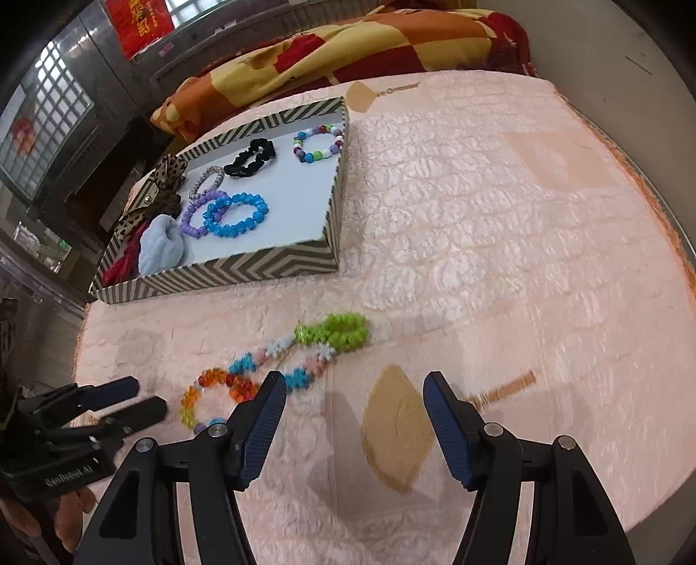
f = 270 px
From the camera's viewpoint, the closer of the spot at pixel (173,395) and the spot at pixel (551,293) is the spot at pixel (551,293).
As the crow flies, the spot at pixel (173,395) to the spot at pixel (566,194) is 38 centimetres.
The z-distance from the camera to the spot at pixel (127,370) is 19 centimetres.
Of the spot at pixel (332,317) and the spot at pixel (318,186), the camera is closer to the spot at pixel (332,317).
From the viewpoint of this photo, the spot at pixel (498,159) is 20 centimetres away.
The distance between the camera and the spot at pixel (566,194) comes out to 17 centimetres.
